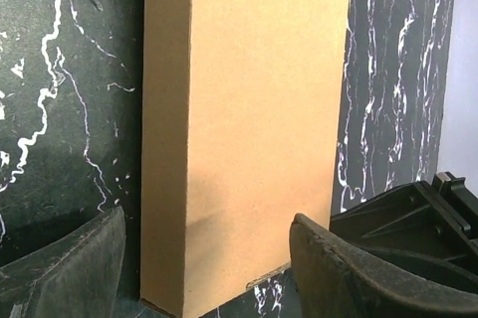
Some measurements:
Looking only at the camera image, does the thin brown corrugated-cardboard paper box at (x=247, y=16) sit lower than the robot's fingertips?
no
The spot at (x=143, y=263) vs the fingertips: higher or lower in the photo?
lower
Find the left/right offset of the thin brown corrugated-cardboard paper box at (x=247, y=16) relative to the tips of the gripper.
0.7 in to the right
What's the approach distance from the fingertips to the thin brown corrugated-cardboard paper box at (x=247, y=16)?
around 2.8 in
